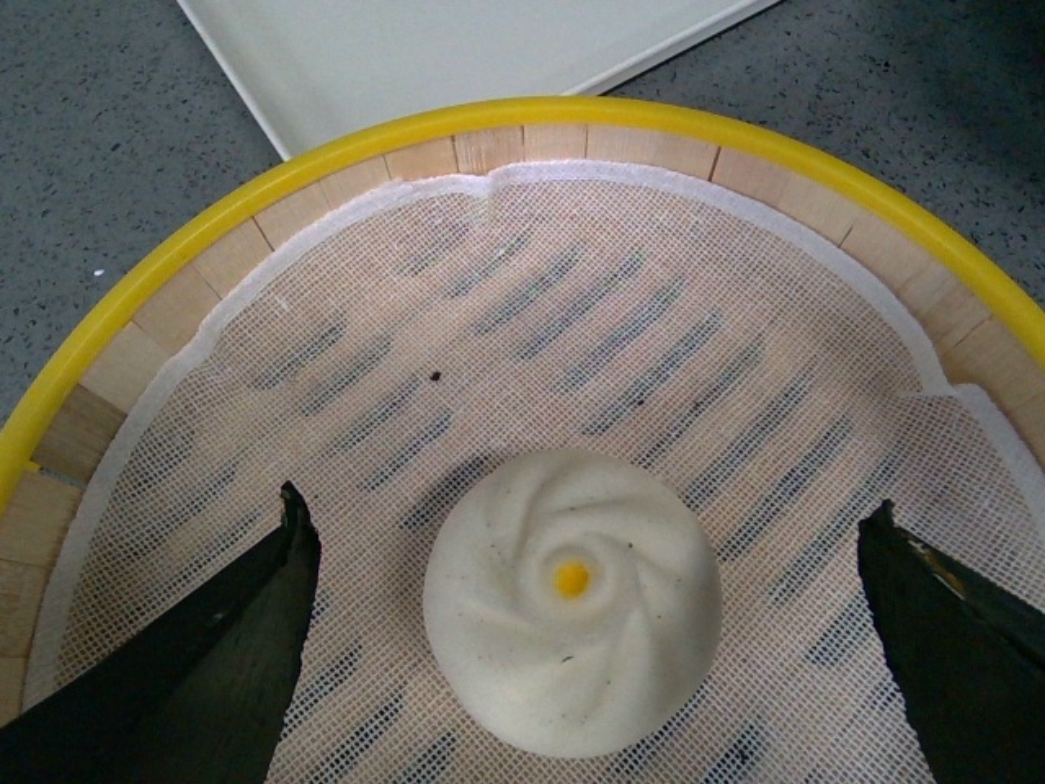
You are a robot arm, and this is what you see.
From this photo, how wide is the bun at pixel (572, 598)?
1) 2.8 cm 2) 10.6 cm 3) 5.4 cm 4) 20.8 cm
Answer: 3
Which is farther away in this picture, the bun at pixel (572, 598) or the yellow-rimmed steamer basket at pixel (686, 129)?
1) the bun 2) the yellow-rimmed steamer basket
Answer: 2
